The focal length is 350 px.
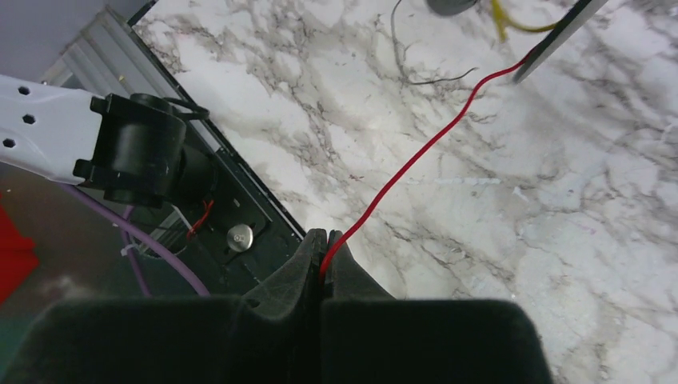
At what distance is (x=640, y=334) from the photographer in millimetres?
284

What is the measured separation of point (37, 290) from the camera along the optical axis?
41.6 centimetres

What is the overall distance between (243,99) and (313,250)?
332 millimetres

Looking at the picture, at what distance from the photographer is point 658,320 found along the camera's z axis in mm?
283

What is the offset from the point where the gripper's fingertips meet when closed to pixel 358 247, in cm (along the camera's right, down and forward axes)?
(2.3, 3.4, 19.6)

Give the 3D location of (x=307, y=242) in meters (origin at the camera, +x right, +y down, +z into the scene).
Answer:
(-0.012, 0.018, 0.129)

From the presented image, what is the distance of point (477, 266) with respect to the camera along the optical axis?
320 mm

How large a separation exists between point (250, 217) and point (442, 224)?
19.7 cm

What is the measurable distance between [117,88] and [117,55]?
1.89 inches

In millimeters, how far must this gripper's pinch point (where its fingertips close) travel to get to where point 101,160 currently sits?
197

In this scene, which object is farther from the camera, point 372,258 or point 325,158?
point 325,158

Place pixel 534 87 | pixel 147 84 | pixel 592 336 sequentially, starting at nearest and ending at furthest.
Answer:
pixel 592 336 < pixel 534 87 < pixel 147 84

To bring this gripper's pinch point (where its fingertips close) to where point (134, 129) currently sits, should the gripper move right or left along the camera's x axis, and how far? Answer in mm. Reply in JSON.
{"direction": "left", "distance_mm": 148}

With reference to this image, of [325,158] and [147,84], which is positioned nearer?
[325,158]

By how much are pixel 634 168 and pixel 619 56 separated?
109mm

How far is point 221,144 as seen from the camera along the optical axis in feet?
1.311

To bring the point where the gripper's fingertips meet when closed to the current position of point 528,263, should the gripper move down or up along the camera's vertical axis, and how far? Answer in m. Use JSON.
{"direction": "down", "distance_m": 0.044}

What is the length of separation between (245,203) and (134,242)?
0.472ft

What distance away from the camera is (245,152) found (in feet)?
1.281

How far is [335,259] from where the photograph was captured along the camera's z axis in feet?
0.353

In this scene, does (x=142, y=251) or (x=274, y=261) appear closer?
(x=274, y=261)

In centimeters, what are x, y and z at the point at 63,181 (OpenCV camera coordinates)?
(-19.0, -0.9, 23.5)

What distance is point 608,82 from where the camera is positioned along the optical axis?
0.323 meters

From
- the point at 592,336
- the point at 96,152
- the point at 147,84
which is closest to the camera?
the point at 96,152

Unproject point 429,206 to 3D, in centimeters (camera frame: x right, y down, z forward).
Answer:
(8.6, 1.2, 33.8)

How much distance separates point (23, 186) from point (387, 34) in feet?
1.630

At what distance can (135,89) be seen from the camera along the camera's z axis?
43.7cm
